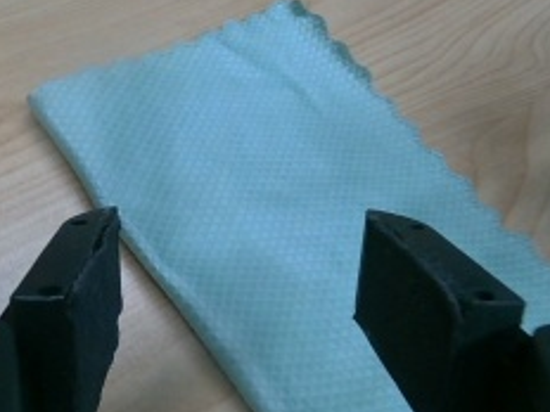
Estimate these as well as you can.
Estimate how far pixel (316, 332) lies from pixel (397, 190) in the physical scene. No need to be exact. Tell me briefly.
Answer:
Around 3 inches.
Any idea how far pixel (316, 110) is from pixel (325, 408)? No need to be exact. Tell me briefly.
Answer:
~4 inches
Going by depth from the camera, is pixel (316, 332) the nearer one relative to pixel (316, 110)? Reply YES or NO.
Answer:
YES
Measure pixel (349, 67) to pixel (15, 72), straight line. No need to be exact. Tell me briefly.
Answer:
Roughly 5 inches.
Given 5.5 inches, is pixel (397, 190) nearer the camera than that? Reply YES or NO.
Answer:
NO
